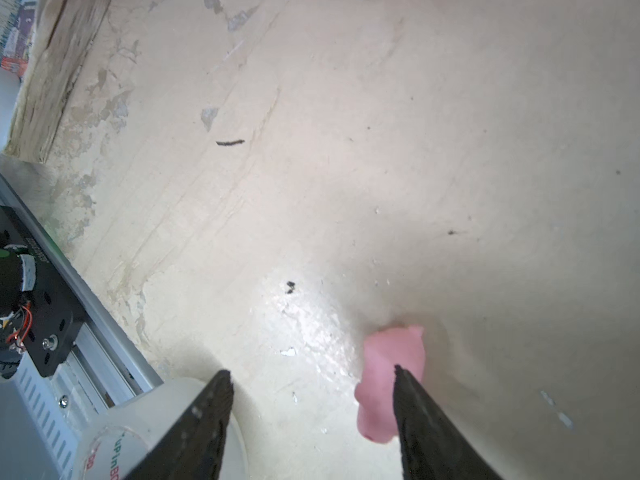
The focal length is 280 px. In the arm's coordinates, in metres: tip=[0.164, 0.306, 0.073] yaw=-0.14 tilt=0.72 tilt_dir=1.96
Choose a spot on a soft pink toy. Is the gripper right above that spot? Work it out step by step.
Soft pink toy: pixel (375, 416)
Where the gripper would land: (355, 346)
Offset right in the picture ≈ 0.014 m
Offset up in the picture ≈ -0.021 m
Picture right, in the arm's axes = (cos(yaw), sin(yaw)) = (cos(-0.14), sin(-0.14)) = (0.990, -0.140)
Picture up, in the arm's axes = (-sin(yaw), cos(yaw)) = (0.140, 0.990)
Move = offset right × picture right + offset up × picture up = 0.014 × (0.990, -0.140) + (-0.021) × (0.140, 0.990) = (0.011, -0.023) m
New position = tip + move = (0.164, 0.306) + (0.011, -0.023) = (0.175, 0.283) m
Length of the move = √(0.011² + (-0.023)²) = 0.025 m
Lined up (within 0.02 m)? 0.025 ≥ 0.02, so no
